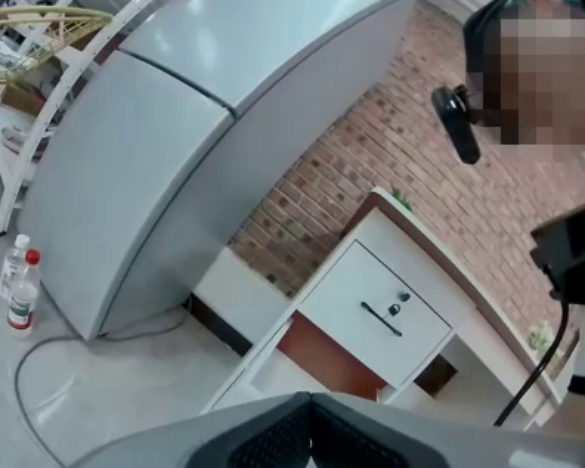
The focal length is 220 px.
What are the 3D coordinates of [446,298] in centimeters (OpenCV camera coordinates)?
(32.6, 12.5, 39.1)

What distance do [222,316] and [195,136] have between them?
0.762 m

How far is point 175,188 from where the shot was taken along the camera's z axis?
1.437ft

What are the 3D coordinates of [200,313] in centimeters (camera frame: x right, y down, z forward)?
(-42.2, 34.5, 91.9)

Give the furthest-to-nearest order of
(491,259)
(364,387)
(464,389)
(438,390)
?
1. (491,259)
2. (438,390)
3. (464,389)
4. (364,387)

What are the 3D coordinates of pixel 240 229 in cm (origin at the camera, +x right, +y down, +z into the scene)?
(-23.7, -2.3, 100.8)

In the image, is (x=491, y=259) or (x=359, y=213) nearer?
(x=359, y=213)

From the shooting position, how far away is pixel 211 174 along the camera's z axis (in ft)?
1.749

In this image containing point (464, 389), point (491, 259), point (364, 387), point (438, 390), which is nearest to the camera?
point (364, 387)

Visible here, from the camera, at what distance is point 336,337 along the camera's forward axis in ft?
1.346

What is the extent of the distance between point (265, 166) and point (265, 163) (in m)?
0.013

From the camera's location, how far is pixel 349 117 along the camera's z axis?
3.352ft

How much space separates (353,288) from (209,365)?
636 millimetres

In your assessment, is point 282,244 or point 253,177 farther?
point 282,244

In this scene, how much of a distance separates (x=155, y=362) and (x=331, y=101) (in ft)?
3.445

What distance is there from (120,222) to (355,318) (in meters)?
0.529

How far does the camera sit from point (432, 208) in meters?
0.939

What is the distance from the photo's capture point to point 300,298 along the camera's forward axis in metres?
0.428

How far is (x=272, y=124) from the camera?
0.598 metres

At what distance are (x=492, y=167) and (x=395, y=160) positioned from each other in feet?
1.880

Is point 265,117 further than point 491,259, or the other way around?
point 491,259

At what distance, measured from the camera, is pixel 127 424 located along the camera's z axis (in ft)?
1.052

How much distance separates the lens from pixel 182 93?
425mm
